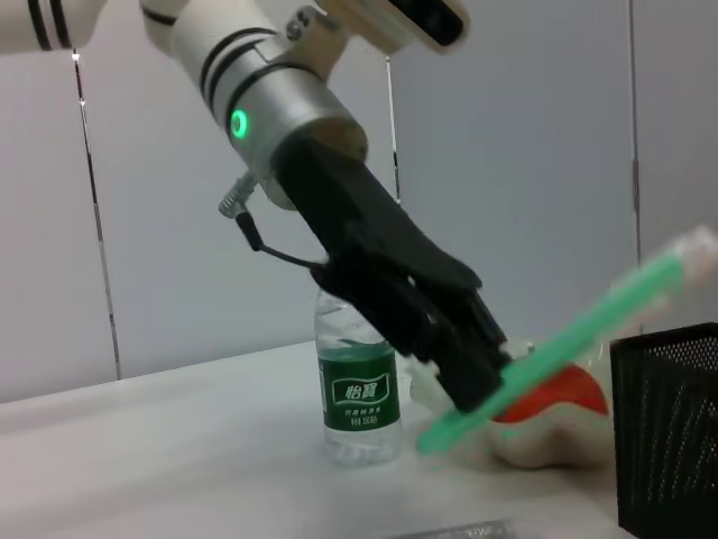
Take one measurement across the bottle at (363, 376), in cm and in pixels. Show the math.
Real size ≈ 5.7 cm
Edge pixels: (320, 380), (396, 373)
Size in pixels = √((396 - 320)² + (380 - 373)²) = 76 px
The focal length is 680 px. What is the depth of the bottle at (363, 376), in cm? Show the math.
Distance = focal length · real size / size in pixels = 680 · 5.7 / 76 = 51.0 cm
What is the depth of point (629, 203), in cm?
65.0
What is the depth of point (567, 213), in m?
0.720
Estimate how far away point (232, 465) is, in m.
0.537
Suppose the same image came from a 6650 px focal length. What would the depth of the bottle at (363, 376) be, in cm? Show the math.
Distance = focal length · real size / size in pixels = 6650 · 5.7 / 76 = 498.8 cm
